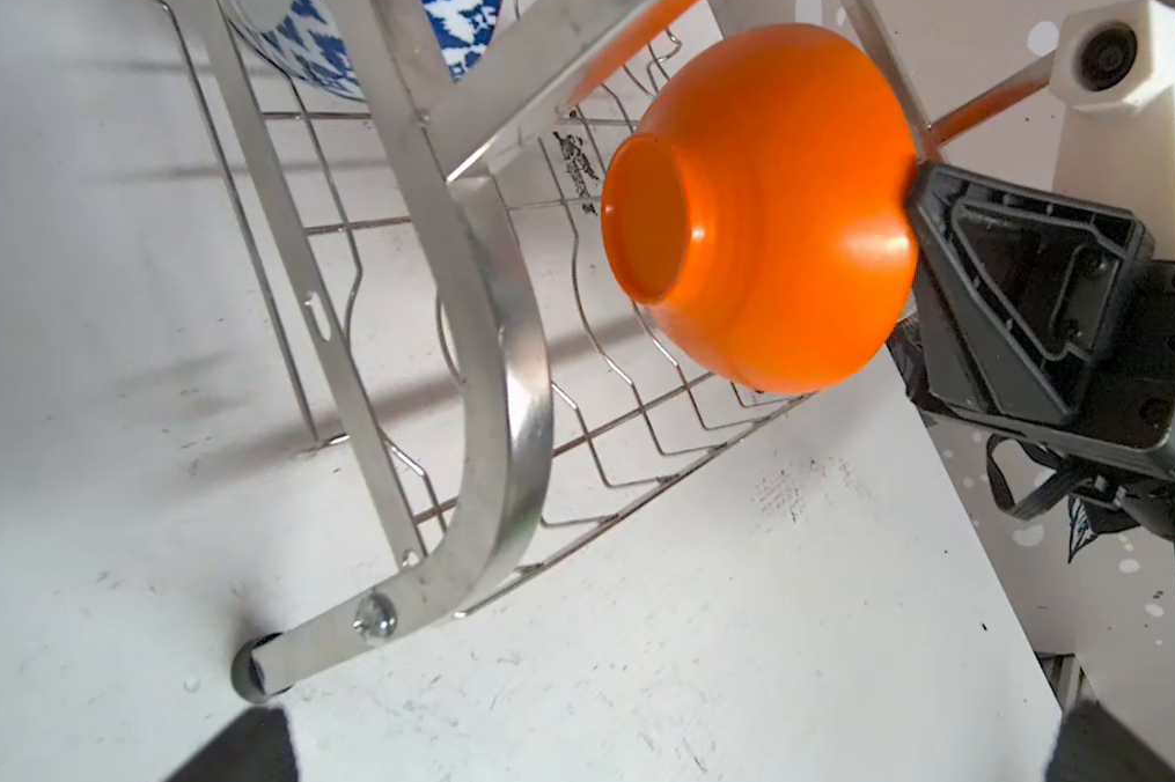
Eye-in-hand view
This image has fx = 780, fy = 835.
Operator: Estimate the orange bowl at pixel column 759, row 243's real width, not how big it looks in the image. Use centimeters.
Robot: 9.1 centimeters.
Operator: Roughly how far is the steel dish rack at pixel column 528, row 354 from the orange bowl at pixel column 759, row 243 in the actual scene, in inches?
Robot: 3.6 inches.
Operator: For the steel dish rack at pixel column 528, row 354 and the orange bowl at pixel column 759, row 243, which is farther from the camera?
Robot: The orange bowl.
